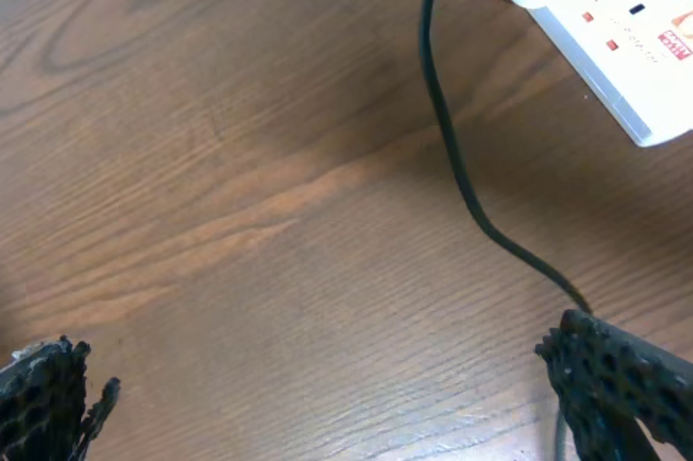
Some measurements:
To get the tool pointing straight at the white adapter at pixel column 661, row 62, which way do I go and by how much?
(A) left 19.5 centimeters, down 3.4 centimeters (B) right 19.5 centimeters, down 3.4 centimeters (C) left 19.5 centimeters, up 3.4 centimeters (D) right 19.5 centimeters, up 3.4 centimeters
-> (D)
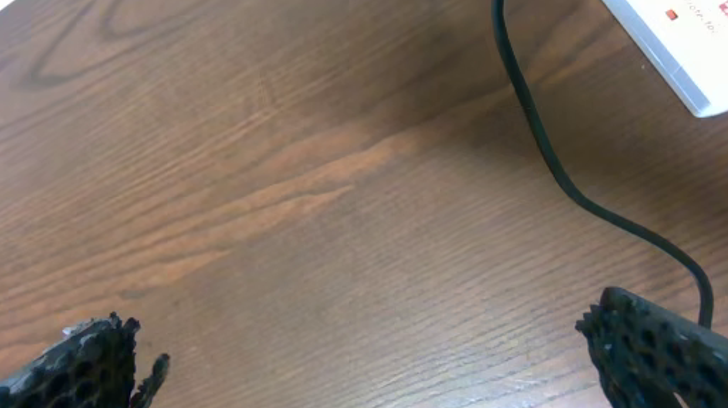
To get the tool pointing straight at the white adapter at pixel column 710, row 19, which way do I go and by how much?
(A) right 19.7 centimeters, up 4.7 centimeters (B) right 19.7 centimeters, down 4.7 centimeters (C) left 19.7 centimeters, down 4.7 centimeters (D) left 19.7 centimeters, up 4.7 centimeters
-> (A)
